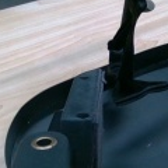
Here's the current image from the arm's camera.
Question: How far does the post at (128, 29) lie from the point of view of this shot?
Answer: 26.3 centimetres.

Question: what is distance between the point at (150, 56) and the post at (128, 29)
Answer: 12.0 centimetres.

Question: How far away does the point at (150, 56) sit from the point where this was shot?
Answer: 37.4 centimetres.

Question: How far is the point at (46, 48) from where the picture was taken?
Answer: 40.6 centimetres.

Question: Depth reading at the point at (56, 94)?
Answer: 32.3 centimetres.

